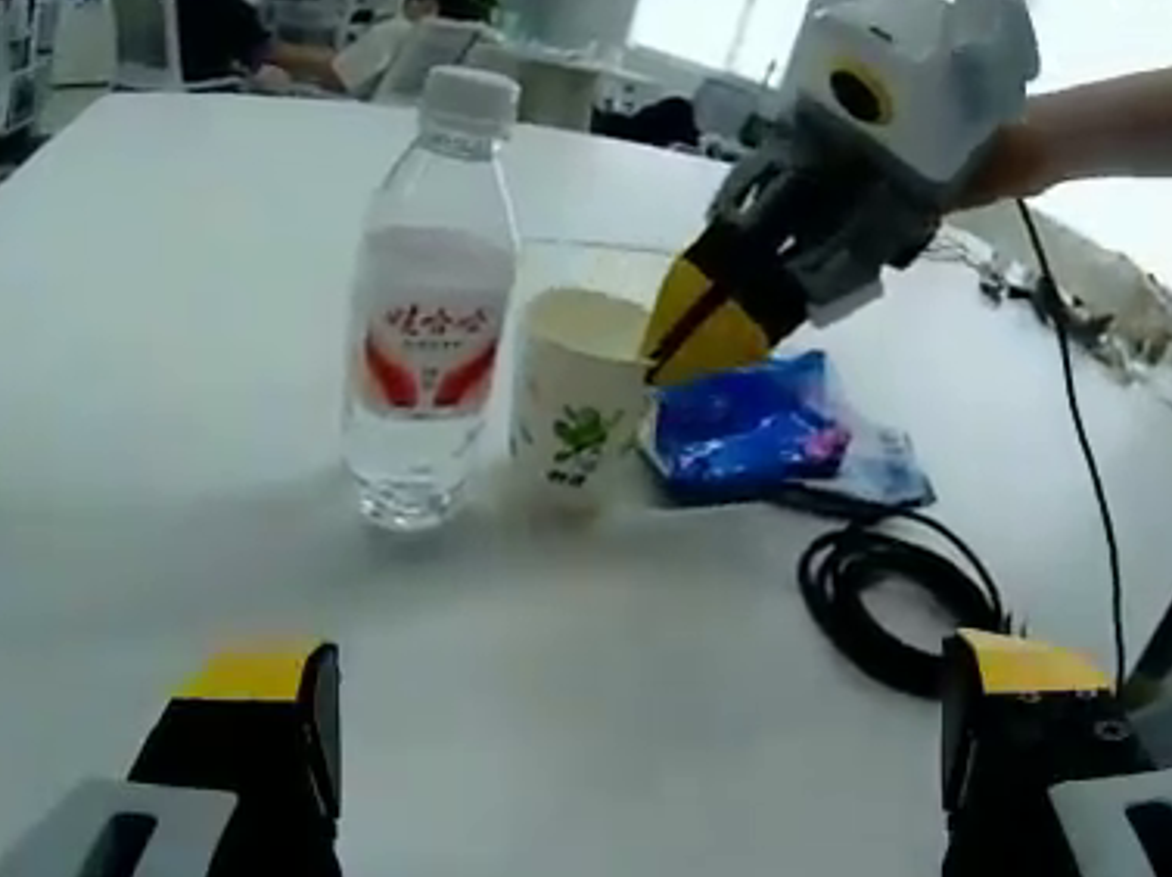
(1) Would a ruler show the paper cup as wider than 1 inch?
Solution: Yes
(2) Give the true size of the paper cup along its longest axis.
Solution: 3.9 inches
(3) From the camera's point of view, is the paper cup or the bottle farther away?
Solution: The paper cup
